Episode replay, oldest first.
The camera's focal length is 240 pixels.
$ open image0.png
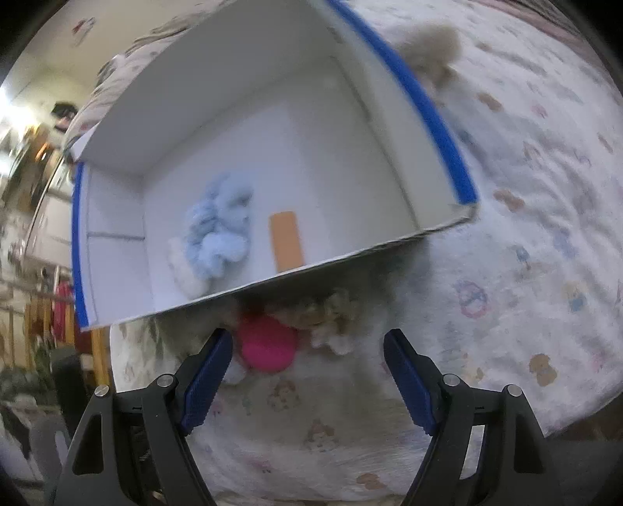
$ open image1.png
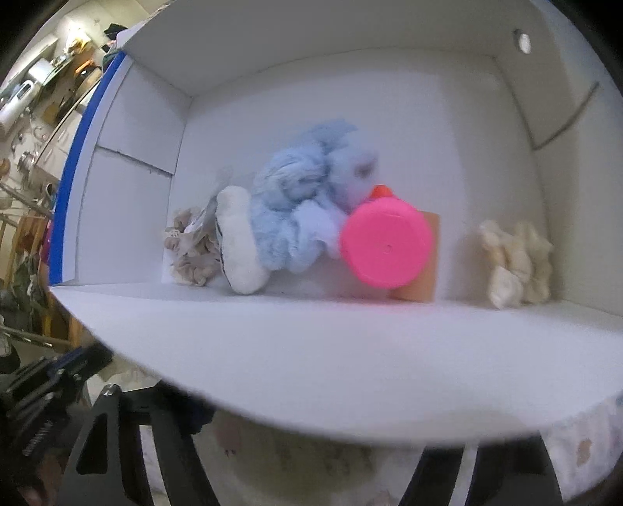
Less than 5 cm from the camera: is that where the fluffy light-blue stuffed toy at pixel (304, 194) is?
no
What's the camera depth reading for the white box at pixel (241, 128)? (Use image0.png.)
~22.4 cm
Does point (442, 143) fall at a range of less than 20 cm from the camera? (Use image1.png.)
yes
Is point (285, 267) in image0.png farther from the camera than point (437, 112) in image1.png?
yes
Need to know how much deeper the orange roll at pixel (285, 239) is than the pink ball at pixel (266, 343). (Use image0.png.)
~3.3 cm
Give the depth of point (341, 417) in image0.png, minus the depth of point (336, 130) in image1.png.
3.5 cm
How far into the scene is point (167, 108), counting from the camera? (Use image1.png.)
~17.7 cm
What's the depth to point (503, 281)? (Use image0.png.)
~13.0 cm
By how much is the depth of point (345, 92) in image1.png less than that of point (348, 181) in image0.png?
4.1 cm
